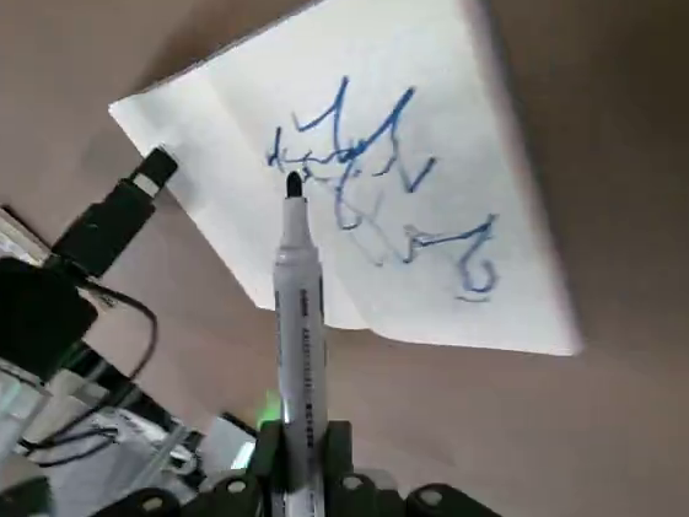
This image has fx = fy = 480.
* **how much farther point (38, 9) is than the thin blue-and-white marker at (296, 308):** 7 inches
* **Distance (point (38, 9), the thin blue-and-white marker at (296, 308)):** 12 inches
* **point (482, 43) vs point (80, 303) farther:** point (80, 303)
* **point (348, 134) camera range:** 9 inches
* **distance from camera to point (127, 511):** 4 inches
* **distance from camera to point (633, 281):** 8 inches
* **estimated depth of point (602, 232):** 8 inches
